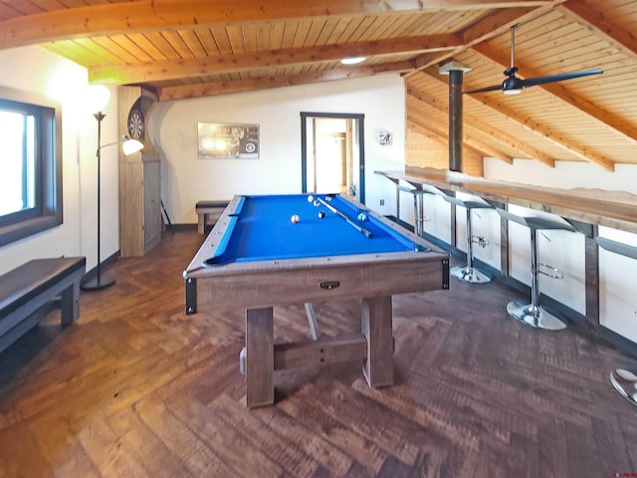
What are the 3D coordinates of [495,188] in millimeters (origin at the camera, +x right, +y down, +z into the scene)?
(1565, -445, 3375)

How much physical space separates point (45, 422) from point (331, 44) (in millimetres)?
4514

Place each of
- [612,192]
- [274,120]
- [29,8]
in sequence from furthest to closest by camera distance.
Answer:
[274,120] → [612,192] → [29,8]

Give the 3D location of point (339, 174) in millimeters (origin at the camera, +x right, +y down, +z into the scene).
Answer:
(642, -1926, 11430)

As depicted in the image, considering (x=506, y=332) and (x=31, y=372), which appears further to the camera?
(x=506, y=332)

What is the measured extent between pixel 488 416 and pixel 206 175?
5.58 metres

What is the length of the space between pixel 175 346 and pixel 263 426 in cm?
102

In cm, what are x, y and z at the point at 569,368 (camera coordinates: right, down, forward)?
(143, 74, 217)

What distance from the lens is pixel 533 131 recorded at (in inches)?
274

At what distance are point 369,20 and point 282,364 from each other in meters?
3.62

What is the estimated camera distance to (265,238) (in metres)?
2.14

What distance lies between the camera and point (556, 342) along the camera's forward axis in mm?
2488

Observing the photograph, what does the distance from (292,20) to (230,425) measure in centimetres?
276

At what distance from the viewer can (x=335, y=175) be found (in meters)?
11.4

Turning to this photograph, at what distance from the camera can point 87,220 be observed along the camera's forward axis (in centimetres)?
382

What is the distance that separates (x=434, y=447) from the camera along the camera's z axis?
1.59 metres

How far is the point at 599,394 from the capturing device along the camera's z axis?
6.29ft

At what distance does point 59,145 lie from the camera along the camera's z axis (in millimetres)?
3250

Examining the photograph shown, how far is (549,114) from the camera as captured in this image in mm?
6262

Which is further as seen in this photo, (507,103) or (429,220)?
(507,103)

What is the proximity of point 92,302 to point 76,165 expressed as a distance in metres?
1.32

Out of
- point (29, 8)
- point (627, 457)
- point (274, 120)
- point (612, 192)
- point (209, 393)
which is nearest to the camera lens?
point (627, 457)

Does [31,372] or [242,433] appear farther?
[31,372]
